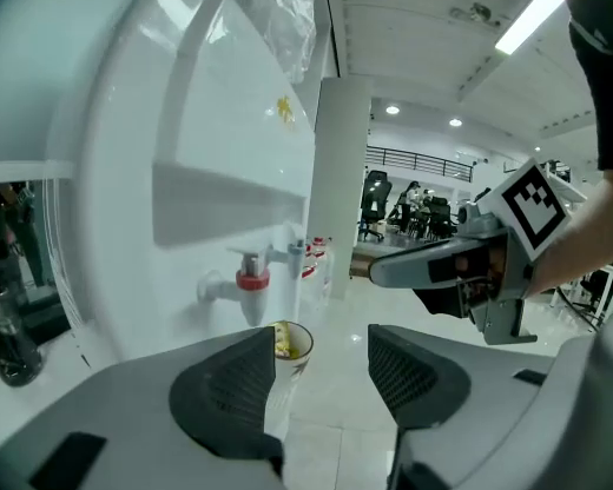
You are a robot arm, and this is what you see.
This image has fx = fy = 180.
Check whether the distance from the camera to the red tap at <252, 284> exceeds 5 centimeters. Yep.
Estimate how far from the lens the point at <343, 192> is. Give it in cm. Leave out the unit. 136.4
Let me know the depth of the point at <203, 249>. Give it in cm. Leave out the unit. 13.2
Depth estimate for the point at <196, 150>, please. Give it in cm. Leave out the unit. 7.3
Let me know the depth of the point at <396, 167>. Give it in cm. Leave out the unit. 577.1
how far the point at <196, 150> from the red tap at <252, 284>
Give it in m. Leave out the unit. 0.094
